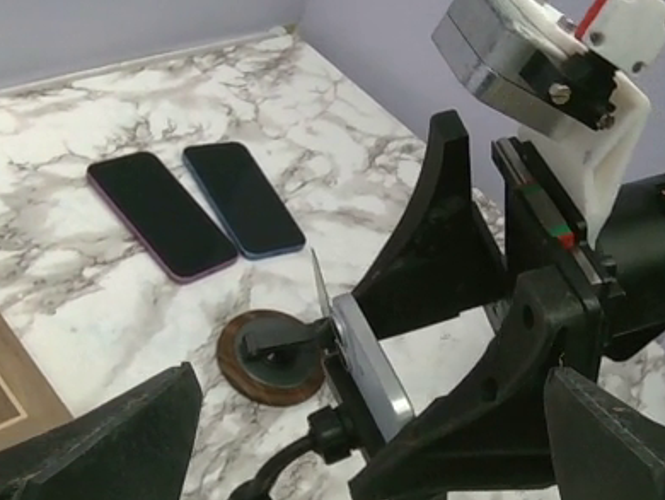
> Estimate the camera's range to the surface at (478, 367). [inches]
8.6in.
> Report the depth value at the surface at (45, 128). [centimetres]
65.3cm.
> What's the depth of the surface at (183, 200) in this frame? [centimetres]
64.2cm.
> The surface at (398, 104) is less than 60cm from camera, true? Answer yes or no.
No.
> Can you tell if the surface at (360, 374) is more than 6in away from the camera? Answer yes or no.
Yes.
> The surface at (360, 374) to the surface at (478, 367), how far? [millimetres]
63mm.
